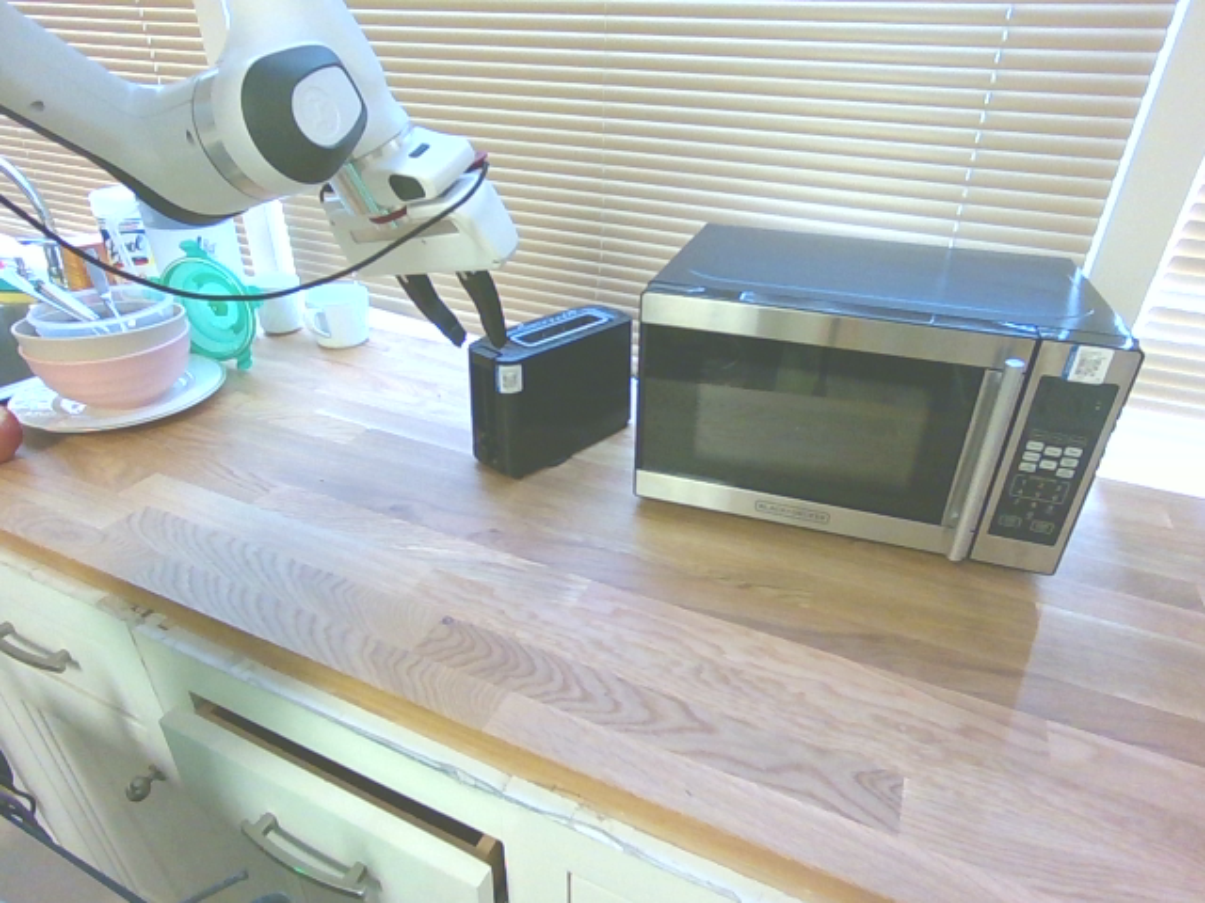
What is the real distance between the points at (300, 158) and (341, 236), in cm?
21.0
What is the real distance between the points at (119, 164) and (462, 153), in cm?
24.5
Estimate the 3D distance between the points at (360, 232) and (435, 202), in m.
0.133
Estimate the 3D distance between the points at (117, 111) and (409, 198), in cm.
20.3
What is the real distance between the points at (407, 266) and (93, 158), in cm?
25.3
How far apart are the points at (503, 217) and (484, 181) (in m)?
0.032
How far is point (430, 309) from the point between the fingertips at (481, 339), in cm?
5.9
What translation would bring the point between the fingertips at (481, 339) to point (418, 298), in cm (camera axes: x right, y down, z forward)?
-5.9, -3.8, -2.2
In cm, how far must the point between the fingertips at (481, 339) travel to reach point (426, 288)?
7.4
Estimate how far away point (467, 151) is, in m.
0.610
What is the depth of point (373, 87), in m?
0.582
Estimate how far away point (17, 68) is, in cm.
44.8
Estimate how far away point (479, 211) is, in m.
0.615
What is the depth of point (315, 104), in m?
0.510
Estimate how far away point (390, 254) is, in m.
0.703
